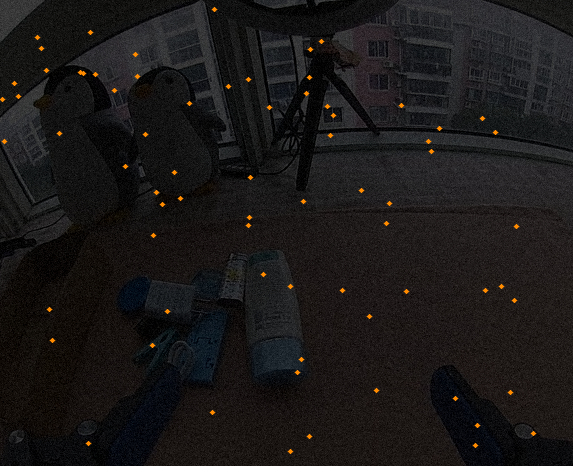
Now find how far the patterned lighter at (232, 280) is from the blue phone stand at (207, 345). 67 millimetres
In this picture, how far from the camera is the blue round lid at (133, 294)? 300 millimetres
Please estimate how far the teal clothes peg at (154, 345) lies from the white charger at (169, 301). 44 millimetres
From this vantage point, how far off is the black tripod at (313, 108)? 381 millimetres
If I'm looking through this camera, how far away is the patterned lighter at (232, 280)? 280 millimetres
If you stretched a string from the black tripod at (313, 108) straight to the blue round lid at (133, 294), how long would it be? 325 millimetres
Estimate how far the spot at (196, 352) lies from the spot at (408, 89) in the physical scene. 518 millimetres
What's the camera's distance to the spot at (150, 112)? 376 millimetres
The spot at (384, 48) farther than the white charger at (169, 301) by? 155 millimetres
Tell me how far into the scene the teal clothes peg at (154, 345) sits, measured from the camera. 246 millimetres
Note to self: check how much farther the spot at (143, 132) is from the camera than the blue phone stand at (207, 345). 153 millimetres
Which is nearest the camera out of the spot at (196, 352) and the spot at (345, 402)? The spot at (345, 402)
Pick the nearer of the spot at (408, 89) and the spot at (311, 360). The spot at (311, 360)
